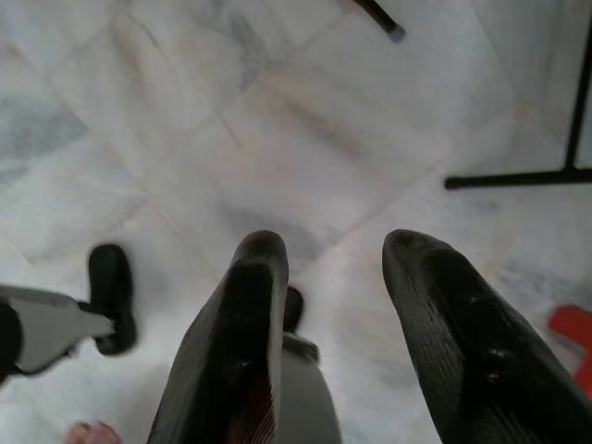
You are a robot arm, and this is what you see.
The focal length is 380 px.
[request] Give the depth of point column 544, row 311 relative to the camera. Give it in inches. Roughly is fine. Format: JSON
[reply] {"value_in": 26}
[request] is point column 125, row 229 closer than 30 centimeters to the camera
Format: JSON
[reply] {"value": false}
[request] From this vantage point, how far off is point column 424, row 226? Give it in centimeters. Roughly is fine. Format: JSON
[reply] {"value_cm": 66}
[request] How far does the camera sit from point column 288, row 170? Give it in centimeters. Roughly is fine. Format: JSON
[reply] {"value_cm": 67}
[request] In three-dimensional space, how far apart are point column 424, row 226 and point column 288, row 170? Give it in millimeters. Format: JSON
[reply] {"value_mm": 258}
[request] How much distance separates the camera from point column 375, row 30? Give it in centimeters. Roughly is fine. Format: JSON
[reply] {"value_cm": 68}
